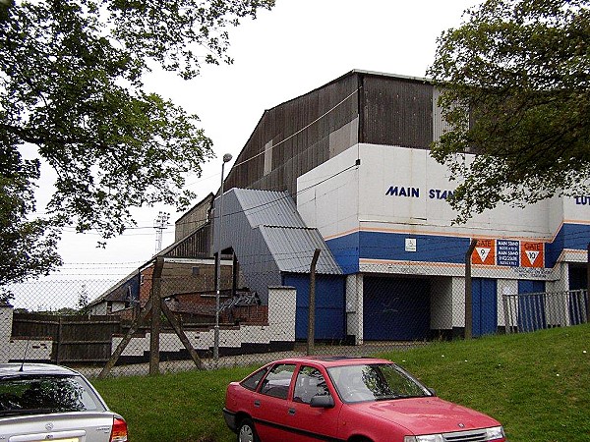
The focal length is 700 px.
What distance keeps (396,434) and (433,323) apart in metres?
25.1

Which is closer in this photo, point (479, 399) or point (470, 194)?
point (479, 399)

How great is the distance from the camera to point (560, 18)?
47.2 feet

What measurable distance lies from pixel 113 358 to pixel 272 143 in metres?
27.4

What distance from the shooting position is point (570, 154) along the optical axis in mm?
15062

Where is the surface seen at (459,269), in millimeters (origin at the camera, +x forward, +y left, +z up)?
(30281, -7093, -2096)

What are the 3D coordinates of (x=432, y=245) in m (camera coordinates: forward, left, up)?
(30.06, -5.86, -1.03)

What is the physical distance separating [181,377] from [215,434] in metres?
2.90

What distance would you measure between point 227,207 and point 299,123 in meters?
5.97

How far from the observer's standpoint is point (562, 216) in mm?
30891

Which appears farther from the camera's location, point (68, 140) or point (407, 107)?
point (407, 107)

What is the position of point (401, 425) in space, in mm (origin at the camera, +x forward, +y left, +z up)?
(7086, -1075, -2066)

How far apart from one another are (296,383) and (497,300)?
76.8 ft

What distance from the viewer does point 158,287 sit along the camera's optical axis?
13734mm

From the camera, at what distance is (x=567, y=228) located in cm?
3081

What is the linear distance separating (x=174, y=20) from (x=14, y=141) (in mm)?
3382

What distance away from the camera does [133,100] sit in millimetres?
11508

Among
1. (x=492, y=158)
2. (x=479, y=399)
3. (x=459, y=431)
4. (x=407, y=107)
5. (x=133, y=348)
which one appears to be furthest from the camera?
(x=407, y=107)

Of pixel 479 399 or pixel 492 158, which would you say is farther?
pixel 492 158

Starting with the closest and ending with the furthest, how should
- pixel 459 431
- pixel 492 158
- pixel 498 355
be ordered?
pixel 459 431
pixel 498 355
pixel 492 158

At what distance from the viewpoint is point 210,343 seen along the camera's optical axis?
915 inches

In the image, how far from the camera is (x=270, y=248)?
30672 mm

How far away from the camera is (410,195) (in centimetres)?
3023
